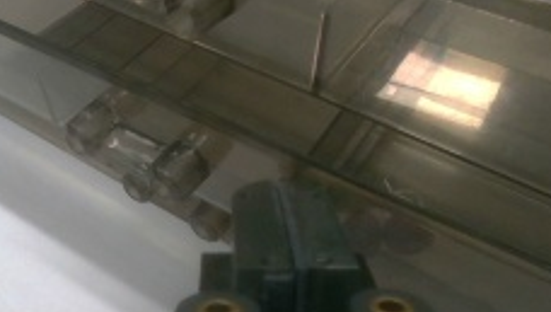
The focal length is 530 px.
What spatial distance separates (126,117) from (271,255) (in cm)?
6.7

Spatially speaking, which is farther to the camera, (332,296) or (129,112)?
(129,112)

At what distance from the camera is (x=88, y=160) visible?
0.600 feet

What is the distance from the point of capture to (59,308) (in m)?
0.15

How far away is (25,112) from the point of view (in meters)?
0.19

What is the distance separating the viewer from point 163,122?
0.12 meters

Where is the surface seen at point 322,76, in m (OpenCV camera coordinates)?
(0.009, -0.015, 0.102)

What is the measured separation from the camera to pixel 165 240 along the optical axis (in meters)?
0.17

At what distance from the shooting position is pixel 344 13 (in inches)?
3.60

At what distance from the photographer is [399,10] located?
0.284 feet

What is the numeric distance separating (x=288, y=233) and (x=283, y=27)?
0.04m

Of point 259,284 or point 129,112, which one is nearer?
point 259,284

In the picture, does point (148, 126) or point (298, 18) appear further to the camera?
point (148, 126)

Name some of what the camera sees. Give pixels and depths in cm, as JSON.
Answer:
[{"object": "drawer handle", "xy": [141, 156], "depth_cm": 12.7}]

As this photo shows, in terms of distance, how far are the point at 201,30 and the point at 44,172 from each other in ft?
0.37

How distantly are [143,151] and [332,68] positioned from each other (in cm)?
5.3

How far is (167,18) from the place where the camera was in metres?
0.10

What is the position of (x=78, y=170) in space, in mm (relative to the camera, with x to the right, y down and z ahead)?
(-71, 5, 182)
